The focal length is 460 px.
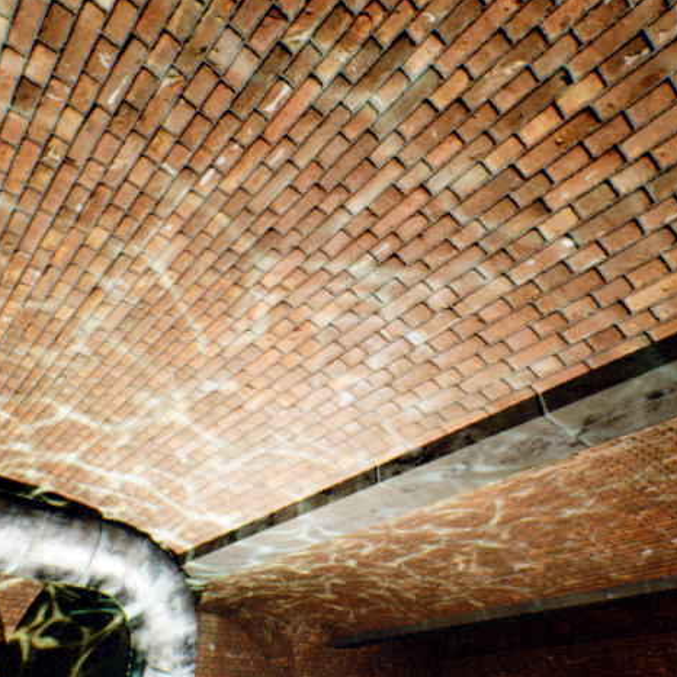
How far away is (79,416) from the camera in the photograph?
3410 millimetres

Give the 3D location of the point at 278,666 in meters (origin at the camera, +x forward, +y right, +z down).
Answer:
(9.25, -1.19, 6.43)

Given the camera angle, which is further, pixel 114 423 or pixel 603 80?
pixel 114 423

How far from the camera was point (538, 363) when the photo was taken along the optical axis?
2533 millimetres

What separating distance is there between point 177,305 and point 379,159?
1.36 metres

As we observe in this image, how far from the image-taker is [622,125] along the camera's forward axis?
172cm

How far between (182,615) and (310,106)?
4640 millimetres

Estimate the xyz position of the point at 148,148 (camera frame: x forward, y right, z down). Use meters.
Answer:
(1.86, -0.77, -0.77)

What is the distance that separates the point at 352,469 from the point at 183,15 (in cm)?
287

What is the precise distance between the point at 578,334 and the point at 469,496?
8.23ft

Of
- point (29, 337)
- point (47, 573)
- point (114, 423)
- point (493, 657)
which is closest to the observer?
point (29, 337)

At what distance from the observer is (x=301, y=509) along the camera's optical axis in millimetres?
3763

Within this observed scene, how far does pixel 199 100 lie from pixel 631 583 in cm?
737

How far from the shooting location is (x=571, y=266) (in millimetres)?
2132

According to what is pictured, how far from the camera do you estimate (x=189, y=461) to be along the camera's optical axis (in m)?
3.71

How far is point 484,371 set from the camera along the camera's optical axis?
8.62 feet

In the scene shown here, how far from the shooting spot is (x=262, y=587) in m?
7.53

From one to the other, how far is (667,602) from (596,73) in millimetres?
10326

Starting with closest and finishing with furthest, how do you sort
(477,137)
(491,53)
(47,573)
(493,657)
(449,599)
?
1. (491,53)
2. (477,137)
3. (47,573)
4. (449,599)
5. (493,657)

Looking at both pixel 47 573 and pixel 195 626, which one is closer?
pixel 47 573

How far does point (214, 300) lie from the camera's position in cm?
250

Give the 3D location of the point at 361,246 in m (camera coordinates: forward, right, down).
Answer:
(2.20, 0.11, -0.44)

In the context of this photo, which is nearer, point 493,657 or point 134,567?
point 134,567
